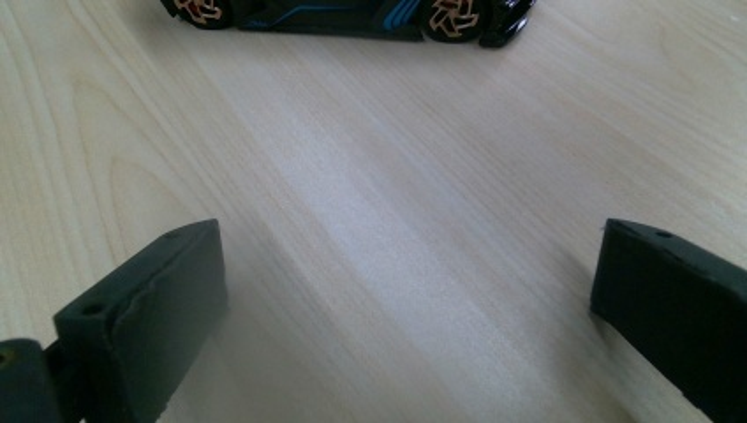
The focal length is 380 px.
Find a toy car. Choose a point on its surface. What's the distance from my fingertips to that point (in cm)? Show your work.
Where the fingertips would meet: at (403, 233), depth ≈ 11.2 cm
Toy car: at (455, 22), depth ≈ 13.1 cm
Ahead = object depth - fingertip depth = 13.1 - 11.2 = 1.9 cm
Right of the fingertips ≈ 1.9 cm
Down from the fingertips ≈ -7.1 cm
Distance = sqrt(ahead^2 + right^2 + down^2) = sqrt(1.9^2 + 1.9^2 + (-7.1)^2) = 7.6 cm
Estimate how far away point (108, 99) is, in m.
0.130
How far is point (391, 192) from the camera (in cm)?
11.2
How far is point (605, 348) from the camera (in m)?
0.091
